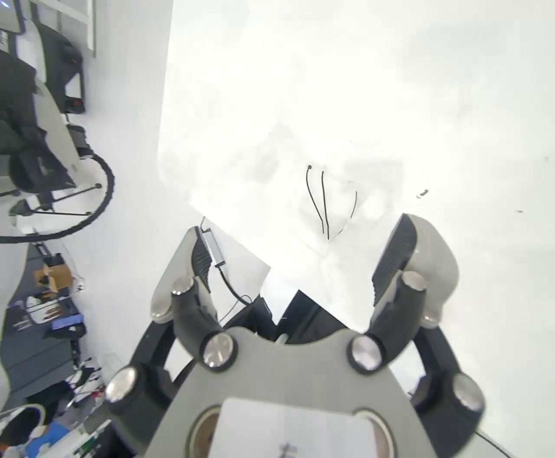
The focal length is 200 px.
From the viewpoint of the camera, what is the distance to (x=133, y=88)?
1.571m

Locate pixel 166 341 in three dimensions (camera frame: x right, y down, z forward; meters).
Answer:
(-0.048, 0.048, 0.073)

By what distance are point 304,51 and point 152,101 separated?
179.5 centimetres

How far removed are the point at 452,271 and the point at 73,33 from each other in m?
3.372

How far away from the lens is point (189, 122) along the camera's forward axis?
14.00 inches

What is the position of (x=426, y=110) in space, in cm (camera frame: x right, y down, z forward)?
(13.2, -10.3, 19.3)

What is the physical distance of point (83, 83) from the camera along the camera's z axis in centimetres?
191.0

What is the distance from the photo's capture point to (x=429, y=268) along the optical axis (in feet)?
0.247

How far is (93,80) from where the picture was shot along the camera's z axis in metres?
1.840

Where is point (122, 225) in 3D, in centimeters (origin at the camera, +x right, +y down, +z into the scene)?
(-185.3, 11.9, 207.6)

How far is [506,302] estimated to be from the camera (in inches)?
7.52

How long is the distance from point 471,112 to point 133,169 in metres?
2.327

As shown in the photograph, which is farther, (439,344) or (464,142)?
(464,142)

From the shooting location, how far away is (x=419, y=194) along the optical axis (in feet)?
0.683

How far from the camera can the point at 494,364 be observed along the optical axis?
204mm

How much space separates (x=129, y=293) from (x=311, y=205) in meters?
2.959

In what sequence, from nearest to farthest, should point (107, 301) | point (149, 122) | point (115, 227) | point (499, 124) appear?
point (499, 124) → point (149, 122) → point (115, 227) → point (107, 301)

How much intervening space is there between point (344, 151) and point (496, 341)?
0.853 ft

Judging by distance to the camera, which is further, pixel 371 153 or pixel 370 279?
pixel 370 279

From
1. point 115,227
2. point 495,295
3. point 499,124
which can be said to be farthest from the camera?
point 115,227

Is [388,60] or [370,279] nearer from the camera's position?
[388,60]

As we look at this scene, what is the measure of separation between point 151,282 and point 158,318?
8.048 feet

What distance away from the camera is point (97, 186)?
2176 mm
